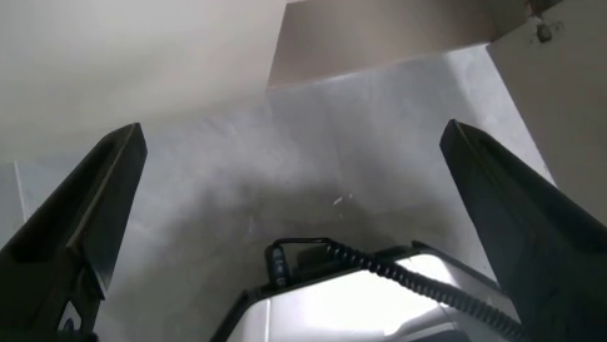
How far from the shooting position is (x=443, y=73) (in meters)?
0.811

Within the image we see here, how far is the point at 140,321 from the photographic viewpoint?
0.699 metres

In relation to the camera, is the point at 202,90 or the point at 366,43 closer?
the point at 202,90

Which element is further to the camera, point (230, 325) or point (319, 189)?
point (319, 189)

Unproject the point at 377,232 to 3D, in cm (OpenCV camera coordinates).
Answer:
(13.5, 11.4, 77.7)

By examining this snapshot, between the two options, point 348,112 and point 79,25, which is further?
point 348,112

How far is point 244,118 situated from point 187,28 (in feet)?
1.471

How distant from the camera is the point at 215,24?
30.2cm

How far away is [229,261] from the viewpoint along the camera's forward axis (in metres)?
0.728

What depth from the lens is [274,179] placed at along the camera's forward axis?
74.8 cm

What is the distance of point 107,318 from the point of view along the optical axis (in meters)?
0.689

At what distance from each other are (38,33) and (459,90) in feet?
2.444

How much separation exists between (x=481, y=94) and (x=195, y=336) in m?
0.702

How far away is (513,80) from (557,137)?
0.109 m

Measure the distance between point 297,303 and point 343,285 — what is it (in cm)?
5.9

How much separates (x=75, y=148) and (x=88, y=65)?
37.3 cm

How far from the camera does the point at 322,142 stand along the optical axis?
76.6 cm

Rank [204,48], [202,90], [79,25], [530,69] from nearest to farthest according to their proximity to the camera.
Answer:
[79,25] < [204,48] < [202,90] < [530,69]

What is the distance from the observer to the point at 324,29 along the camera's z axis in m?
0.656

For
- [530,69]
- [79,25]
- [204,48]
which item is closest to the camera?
[79,25]

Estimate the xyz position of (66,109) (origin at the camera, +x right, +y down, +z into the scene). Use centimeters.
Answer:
(-25.4, -6.6, 41.3)

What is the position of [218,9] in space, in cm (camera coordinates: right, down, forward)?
(-6.0, -11.4, 28.0)

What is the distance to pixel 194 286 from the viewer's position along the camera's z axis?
28.21 inches
